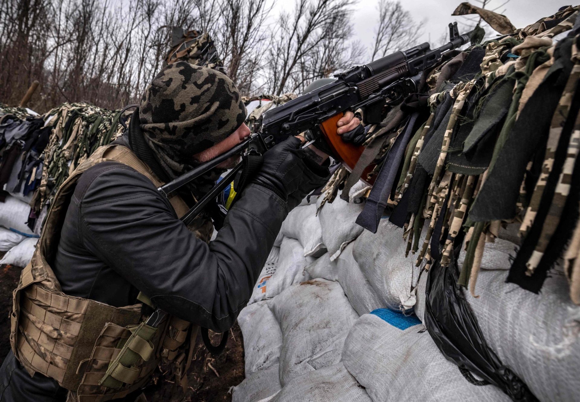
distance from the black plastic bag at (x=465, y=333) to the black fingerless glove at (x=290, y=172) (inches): 19.8
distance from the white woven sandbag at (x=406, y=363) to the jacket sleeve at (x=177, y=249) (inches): 20.2
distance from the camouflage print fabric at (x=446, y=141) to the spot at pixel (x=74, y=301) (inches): 32.0
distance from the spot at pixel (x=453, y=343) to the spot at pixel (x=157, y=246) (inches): 23.0
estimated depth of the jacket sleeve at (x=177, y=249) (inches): 29.1
